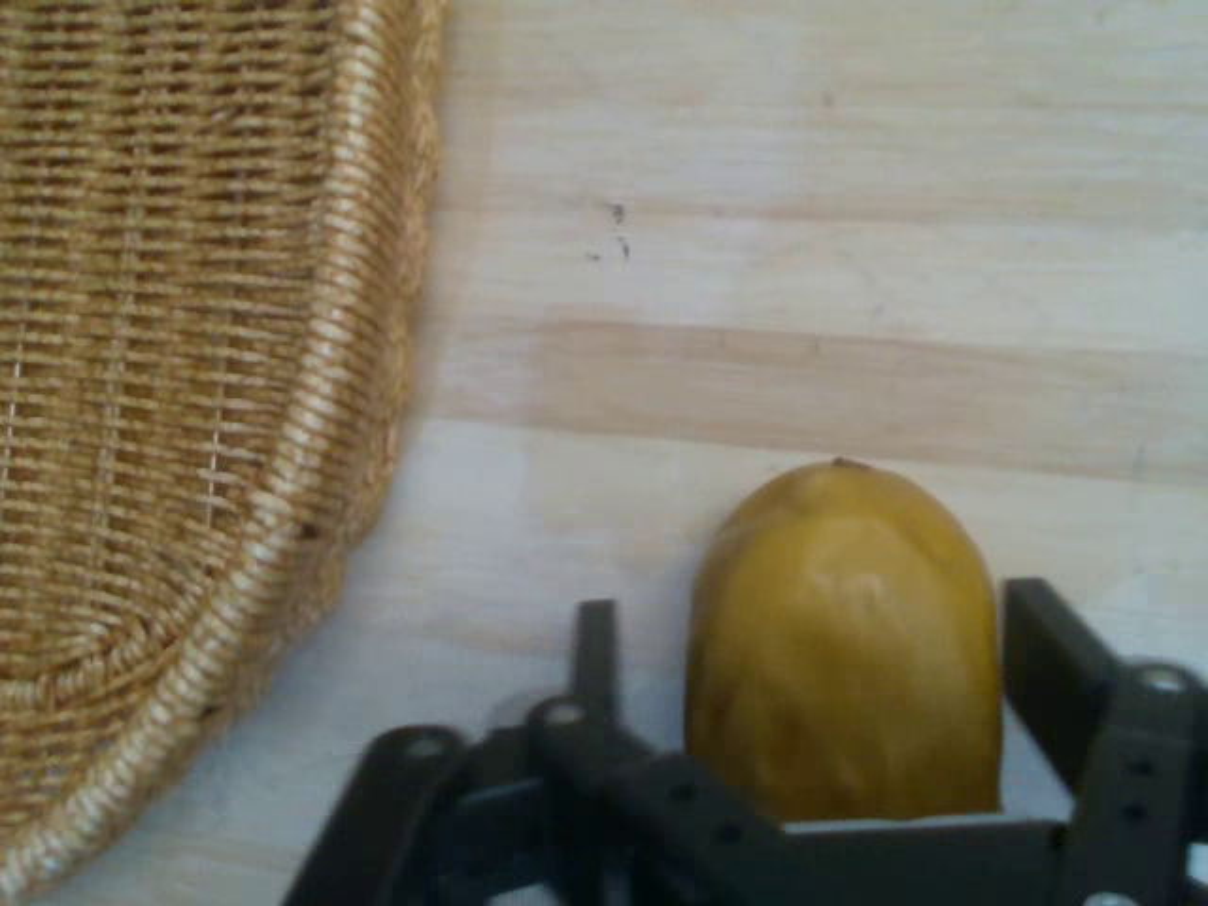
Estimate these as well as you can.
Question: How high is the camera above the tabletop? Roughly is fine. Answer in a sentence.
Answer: The lens's height over the tabletop is 23 centimeters.

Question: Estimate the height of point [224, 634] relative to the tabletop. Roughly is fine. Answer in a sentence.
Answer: Measured up from the tabletop, point [224, 634] is at 7 centimeters.

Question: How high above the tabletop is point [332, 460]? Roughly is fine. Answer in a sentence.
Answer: Measured up from the tabletop, point [332, 460] is at 6 centimeters.

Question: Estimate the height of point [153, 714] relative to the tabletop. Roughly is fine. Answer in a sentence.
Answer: Relative to the tabletop, the height of point [153, 714] is 8 centimeters.

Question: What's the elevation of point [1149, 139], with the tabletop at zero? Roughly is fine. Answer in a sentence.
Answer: Point [1149, 139] is 0 centimeters above the tabletop.

